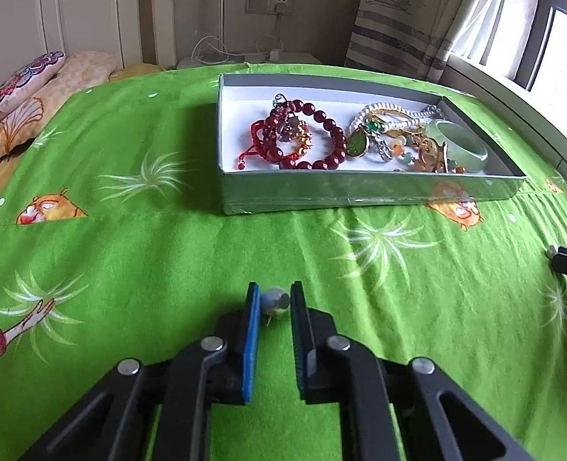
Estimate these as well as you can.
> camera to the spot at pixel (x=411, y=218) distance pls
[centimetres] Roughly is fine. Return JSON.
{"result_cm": 18}
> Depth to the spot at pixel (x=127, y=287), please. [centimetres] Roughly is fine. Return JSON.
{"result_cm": 13}
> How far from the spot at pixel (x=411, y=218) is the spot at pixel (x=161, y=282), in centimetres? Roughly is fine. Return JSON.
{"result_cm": 17}
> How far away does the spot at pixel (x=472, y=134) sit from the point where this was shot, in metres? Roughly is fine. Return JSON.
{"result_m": 0.25}
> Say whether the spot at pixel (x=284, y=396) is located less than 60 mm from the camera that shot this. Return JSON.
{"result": false}
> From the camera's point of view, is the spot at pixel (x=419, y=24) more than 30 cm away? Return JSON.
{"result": true}
